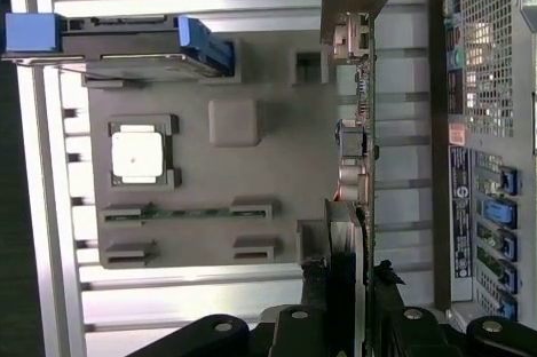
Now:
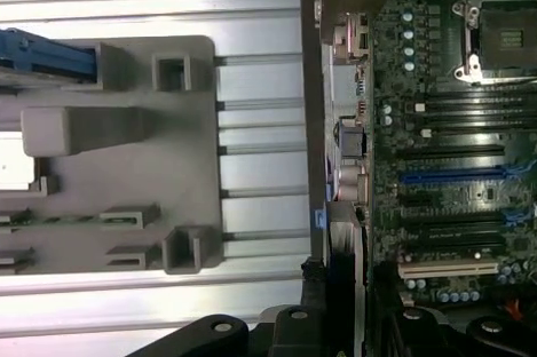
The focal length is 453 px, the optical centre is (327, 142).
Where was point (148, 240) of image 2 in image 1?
[269, 234]
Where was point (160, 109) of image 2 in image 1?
[284, 103]
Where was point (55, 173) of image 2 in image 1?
[178, 166]
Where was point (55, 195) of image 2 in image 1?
[179, 188]
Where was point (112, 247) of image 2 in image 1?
[235, 241]
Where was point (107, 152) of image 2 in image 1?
[230, 146]
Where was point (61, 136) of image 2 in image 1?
[252, 126]
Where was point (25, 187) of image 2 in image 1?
[152, 180]
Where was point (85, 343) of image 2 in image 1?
hidden
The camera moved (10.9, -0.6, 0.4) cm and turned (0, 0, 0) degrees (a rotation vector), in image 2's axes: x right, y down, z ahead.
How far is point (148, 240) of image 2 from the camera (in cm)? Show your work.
Match in image 1: (269, 234)
Lens distortion: small
Without the rotation = (269, 234) rotated by (0, 0, 0) degrees = (269, 234)
Disparity in x = 269 - 148 = 121 px
Pixels from centre = 269 - 327 = -58 px
Depth = (focal length * move right - pixels from centre * move ahead) / disparity = (453 * 10.9 - (-58) * 0.4) / 121 = (4937.7 - (-23.2)) / 121 = 4960.9 / 121 = 41.0 cm
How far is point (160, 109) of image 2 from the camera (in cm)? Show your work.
Match in image 1: (284, 103)
Lens distortion: small
Without the rotation = (284, 103) rotated by (0, 0, 0) degrees = (284, 103)
Disparity in x = 284 - 160 = 124 px
Pixels from centre = 284 - 327 = -43 px
Depth = (focal length * move right - pixels from centre * move ahead) / disparity = (453 * 10.9 - (-43) * 0.4) / 124 = (4937.7 - (-17.2)) / 124 = 4954.9 / 124 = 40.0 cm
